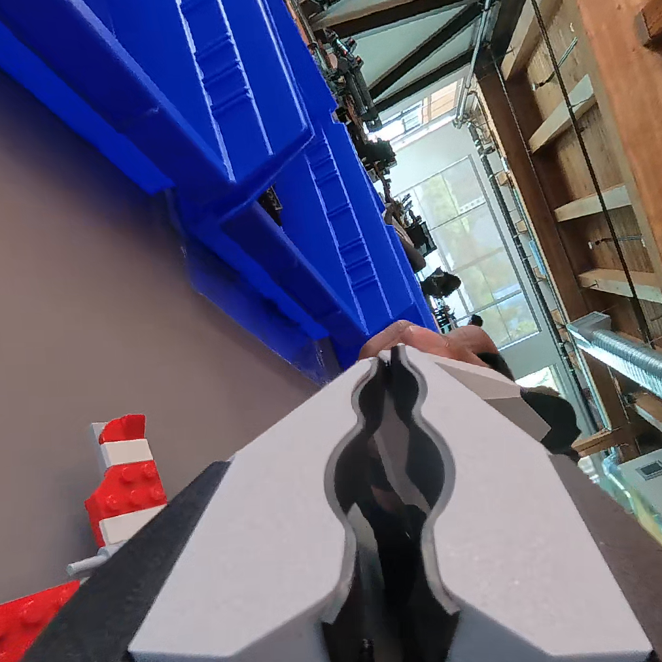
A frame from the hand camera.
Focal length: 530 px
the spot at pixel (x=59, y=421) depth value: 19.0 centimetres
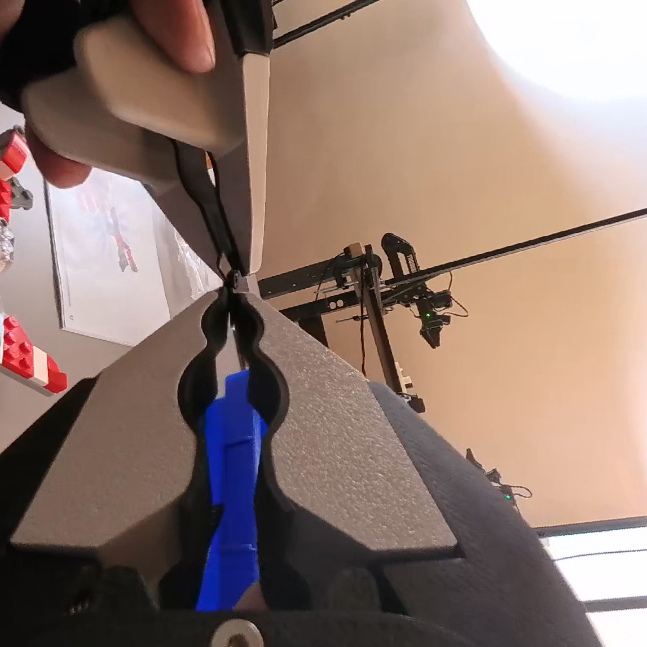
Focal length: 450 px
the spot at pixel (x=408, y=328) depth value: 275.2 centimetres
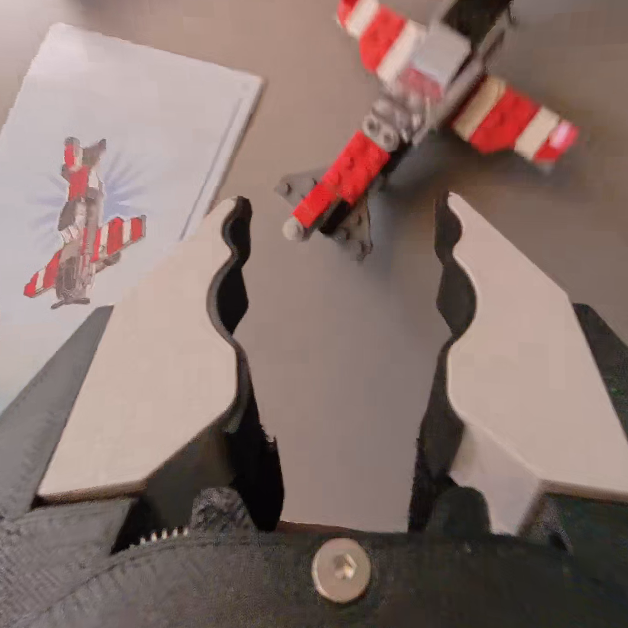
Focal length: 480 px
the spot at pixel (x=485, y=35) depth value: 15.5 centimetres
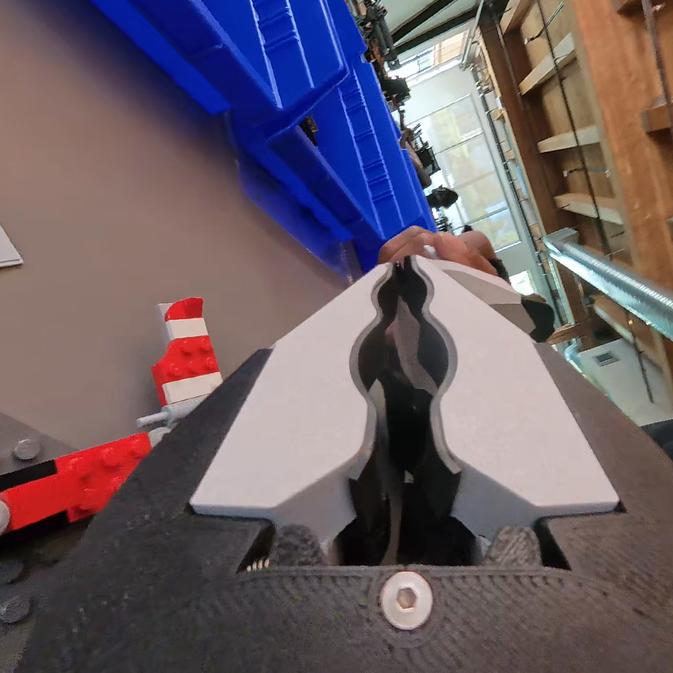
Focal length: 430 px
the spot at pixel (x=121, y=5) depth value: 23.4 centimetres
